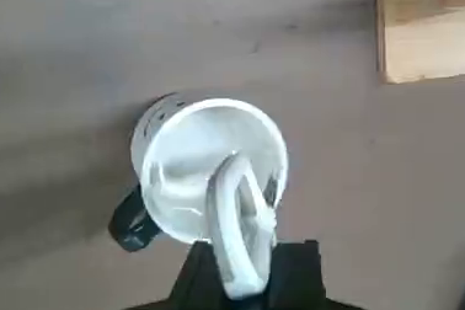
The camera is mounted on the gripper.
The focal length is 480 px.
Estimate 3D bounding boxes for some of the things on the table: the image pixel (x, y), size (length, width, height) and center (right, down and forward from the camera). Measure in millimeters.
white mug: [181, 140], [114, 90, 87], [-30, 3, 341] mm

